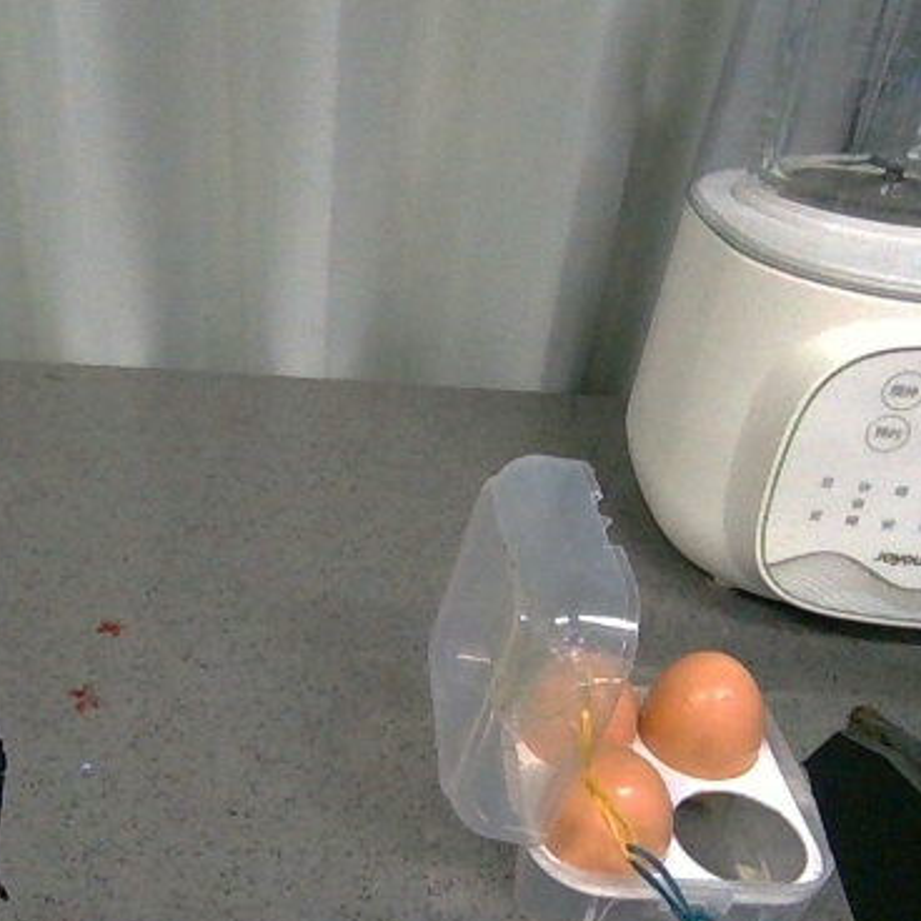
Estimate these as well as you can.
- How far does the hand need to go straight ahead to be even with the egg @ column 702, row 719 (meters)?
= 0.188
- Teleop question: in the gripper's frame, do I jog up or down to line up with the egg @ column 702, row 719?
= down
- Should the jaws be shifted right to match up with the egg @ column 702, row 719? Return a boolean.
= True
